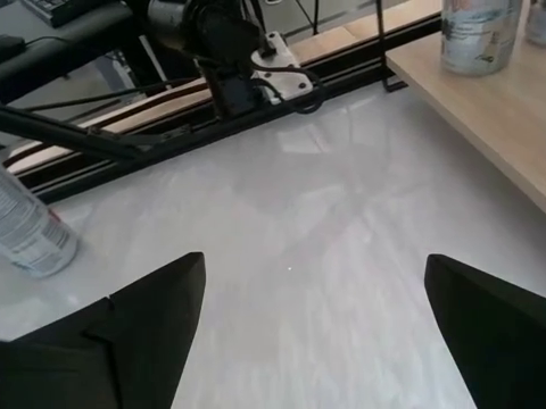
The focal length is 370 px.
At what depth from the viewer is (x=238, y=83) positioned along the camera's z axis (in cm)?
40.4

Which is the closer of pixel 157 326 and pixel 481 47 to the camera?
pixel 157 326

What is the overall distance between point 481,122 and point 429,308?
0.149 meters

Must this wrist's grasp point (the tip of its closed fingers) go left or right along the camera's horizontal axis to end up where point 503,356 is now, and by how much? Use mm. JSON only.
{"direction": "right", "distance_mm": 33}

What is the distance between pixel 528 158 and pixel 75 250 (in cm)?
39.3

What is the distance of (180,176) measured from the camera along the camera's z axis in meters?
0.404

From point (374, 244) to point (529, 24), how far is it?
0.782 ft

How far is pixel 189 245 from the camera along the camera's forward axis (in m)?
0.334

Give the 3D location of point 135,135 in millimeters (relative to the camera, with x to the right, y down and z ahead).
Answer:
(-157, -79, 425)

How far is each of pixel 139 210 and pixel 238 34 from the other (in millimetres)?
204

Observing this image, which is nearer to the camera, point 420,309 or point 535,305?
point 535,305

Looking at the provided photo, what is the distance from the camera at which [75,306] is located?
323mm

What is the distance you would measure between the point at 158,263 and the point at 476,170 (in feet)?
0.939

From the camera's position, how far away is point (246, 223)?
1.097 ft

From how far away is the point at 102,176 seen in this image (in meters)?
0.428

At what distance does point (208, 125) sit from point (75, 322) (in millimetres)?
380

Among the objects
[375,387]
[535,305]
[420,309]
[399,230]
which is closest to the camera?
[535,305]

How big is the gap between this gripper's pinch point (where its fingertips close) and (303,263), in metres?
0.183

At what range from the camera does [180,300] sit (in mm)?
86

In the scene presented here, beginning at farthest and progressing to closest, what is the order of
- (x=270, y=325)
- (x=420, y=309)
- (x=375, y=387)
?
(x=270, y=325), (x=420, y=309), (x=375, y=387)

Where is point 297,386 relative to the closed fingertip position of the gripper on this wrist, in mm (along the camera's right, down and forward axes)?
(2, 96, 120)

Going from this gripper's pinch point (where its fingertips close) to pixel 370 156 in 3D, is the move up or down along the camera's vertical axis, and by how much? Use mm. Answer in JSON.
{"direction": "up", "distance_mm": 65}

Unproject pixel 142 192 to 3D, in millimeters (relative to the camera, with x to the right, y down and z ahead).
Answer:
(-142, -13, 404)

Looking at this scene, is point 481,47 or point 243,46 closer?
point 481,47

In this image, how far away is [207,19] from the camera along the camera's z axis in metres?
0.336

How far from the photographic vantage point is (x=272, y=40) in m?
0.494

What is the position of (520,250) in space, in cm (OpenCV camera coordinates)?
(17.1, 3.2, 24.7)
